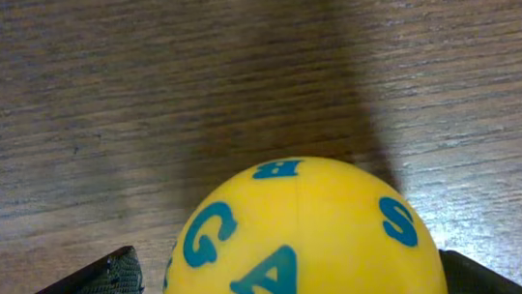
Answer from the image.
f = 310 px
Need the left-right offset of the ball wrt the fingertips. Report lengths in m.
right 0.003
Compute the up-down displacement of the ball from the gripper's pointing axis in the end effector's frame. Report lengths in m.
up 0.031
